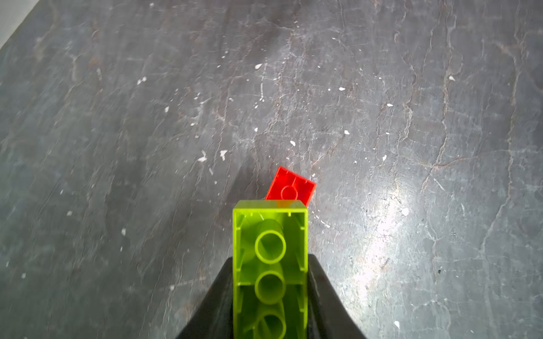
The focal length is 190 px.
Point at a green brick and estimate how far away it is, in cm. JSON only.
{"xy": [270, 223], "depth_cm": 8.0}
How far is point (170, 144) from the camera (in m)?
0.222
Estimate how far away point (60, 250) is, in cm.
20.7
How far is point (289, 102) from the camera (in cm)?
22.4
